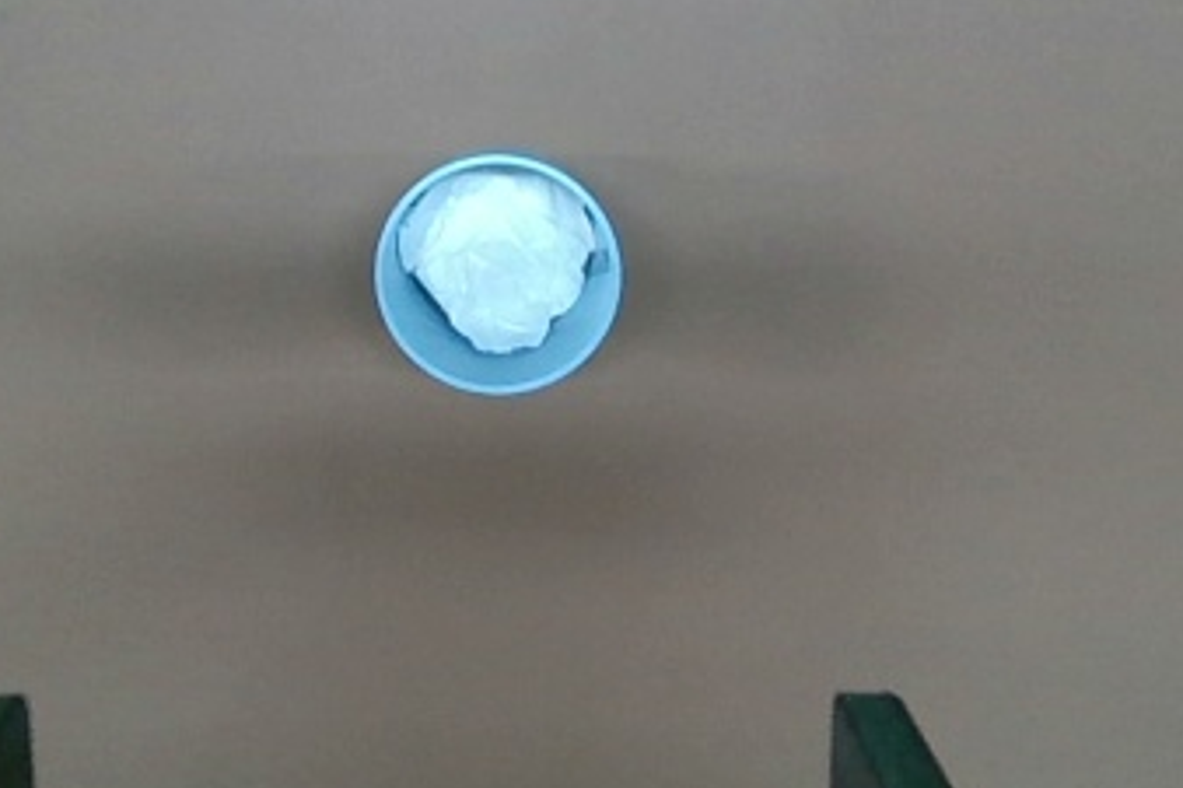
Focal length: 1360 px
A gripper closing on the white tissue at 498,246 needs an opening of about 6 centimetres.
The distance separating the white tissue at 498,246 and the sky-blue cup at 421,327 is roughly 4 centimetres.
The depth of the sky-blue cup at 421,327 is 50 centimetres.
